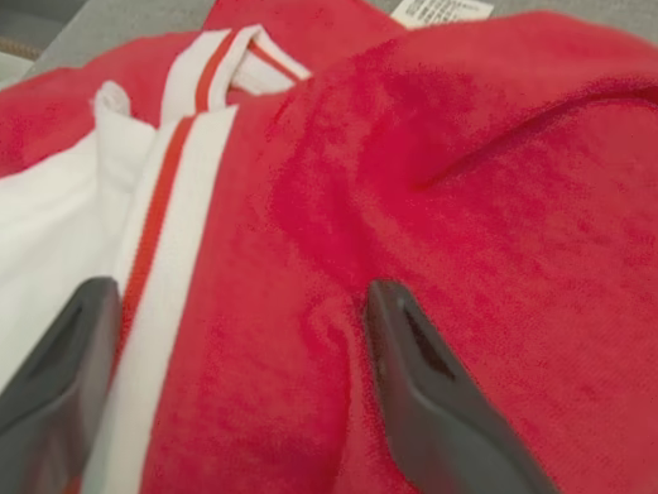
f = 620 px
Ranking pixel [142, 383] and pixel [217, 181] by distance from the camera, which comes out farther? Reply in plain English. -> Farther: pixel [217, 181]
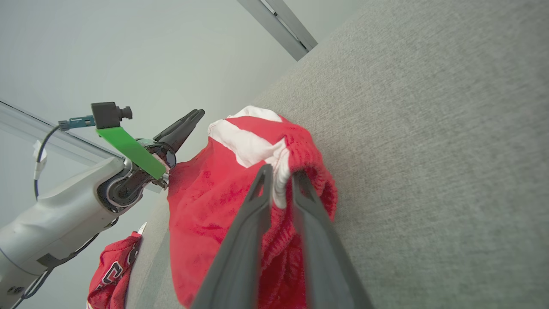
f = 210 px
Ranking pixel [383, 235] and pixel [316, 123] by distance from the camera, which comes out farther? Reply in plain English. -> Farther: pixel [316, 123]
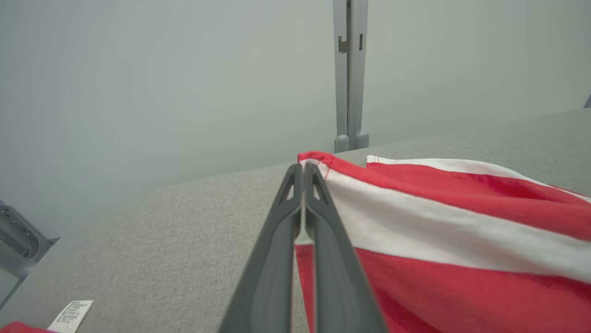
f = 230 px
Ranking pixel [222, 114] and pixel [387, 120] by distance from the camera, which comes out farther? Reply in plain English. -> Farther: pixel [387, 120]
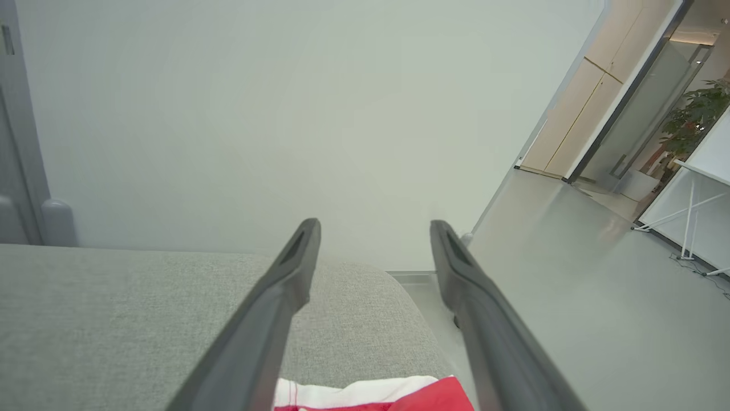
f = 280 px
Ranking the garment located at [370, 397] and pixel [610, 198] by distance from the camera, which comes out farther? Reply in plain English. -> Farther: pixel [610, 198]
